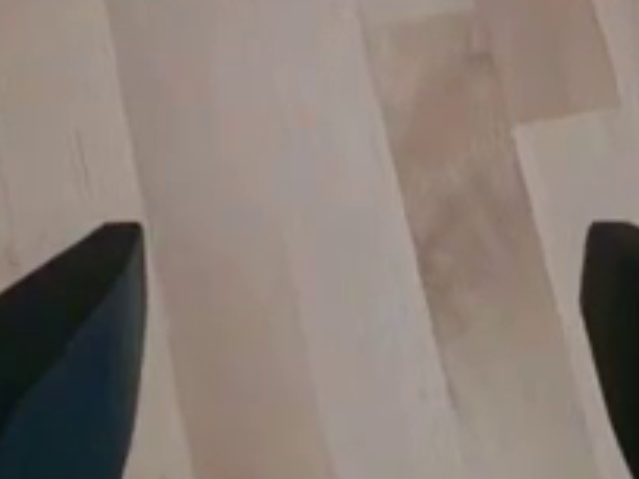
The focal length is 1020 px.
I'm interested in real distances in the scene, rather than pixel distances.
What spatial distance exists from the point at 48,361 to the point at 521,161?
0.327m

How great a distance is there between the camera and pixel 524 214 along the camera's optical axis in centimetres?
38.5

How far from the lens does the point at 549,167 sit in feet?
1.277

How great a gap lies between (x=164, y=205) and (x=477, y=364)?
0.413ft

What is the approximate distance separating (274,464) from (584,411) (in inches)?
4.48

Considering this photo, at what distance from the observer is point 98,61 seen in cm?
36.4

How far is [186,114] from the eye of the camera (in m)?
0.367

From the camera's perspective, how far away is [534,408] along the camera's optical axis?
37.8 centimetres

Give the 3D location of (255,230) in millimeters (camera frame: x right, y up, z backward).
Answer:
(-23, 4, -367)

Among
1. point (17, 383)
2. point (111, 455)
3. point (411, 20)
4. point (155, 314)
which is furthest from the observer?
point (411, 20)

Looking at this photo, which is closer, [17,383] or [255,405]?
[17,383]

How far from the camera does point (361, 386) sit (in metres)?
0.368

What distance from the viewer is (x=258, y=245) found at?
36.7 centimetres

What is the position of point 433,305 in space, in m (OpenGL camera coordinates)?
(0.041, -0.023, -0.375)

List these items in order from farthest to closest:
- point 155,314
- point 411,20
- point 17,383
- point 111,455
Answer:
point 411,20 → point 155,314 → point 111,455 → point 17,383

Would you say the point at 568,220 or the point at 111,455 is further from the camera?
the point at 568,220

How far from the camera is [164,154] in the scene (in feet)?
1.195

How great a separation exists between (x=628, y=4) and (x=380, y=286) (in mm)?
152

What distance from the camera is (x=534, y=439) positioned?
37.7 cm

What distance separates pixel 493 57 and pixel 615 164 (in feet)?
0.202

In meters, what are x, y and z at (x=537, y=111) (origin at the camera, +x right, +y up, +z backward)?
(0.083, 0.050, -0.390)

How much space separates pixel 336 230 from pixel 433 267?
0.038 m

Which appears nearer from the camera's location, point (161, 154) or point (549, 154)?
point (161, 154)
